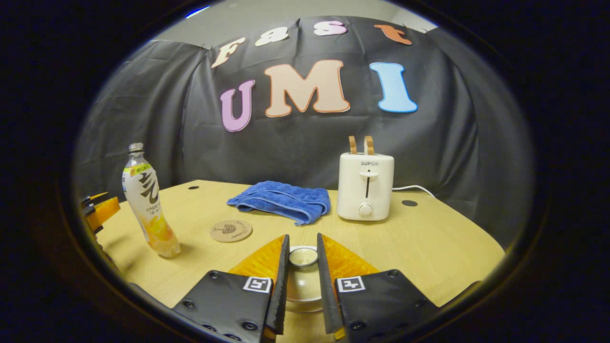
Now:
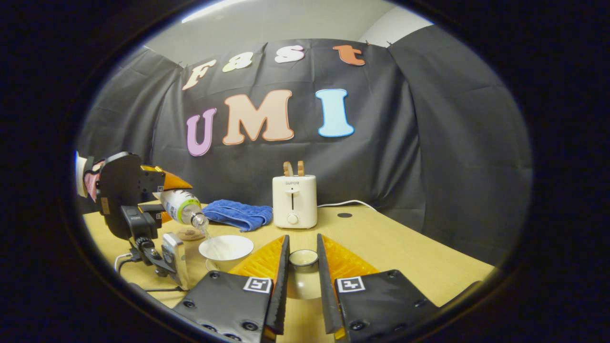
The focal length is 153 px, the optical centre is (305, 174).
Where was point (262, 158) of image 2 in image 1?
[313, 132]
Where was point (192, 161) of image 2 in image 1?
[228, 138]
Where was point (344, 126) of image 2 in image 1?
[406, 102]
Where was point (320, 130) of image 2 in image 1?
[380, 104]
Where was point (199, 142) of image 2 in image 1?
[236, 116]
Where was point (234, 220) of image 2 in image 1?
[287, 209]
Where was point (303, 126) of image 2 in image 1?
[360, 98]
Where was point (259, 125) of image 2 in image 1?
[309, 95]
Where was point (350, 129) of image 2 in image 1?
[414, 106]
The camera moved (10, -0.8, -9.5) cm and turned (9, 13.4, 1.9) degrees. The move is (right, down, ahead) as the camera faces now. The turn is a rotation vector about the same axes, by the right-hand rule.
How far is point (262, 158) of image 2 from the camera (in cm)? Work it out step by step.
In image 1: (313, 132)
Lens distortion: too large to triangulate
Estimated depth ≈ 76.0 cm
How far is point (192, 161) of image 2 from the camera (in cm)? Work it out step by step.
In image 1: (228, 138)
Lens distortion: too large to triangulate
Estimated depth ≈ 79.1 cm
